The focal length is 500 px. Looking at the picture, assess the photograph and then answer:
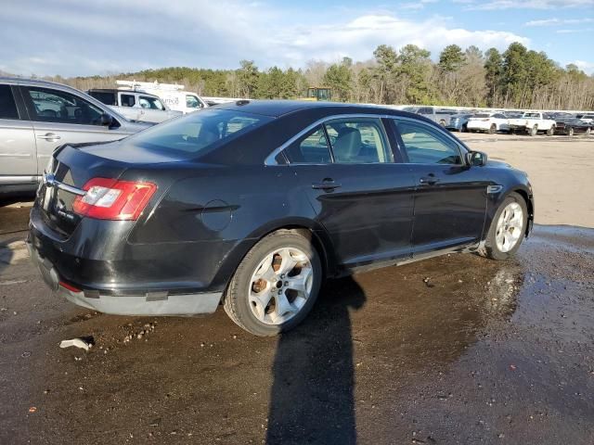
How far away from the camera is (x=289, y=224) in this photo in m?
3.48

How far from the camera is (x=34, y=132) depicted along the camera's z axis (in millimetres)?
6676

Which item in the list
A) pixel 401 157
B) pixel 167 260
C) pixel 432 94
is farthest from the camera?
pixel 432 94

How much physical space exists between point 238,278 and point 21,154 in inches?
188

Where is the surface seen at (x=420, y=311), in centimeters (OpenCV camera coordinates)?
(103, 74, 418)

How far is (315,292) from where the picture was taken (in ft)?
12.3

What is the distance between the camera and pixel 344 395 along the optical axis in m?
2.93

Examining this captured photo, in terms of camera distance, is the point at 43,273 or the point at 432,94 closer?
the point at 43,273

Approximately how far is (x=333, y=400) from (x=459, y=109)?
1994 inches

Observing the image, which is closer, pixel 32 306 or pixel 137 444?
pixel 137 444

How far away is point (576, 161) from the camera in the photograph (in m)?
16.9

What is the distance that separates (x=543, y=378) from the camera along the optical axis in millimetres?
3197

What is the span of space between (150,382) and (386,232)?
7.08 ft

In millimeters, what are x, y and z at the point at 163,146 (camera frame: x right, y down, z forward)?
(-973, -559, 3670)

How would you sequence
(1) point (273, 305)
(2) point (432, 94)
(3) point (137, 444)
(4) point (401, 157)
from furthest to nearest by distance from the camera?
(2) point (432, 94), (4) point (401, 157), (1) point (273, 305), (3) point (137, 444)

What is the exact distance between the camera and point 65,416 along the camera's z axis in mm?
2646

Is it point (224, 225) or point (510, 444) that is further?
point (224, 225)

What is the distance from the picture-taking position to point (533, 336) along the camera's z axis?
377 cm

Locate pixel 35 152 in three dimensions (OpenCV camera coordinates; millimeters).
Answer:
(-3472, -931, 6676)

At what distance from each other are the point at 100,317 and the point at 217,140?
1624mm

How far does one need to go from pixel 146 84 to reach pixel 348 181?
109ft

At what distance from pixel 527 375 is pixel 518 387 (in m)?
0.19

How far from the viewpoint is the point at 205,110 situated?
4.39m
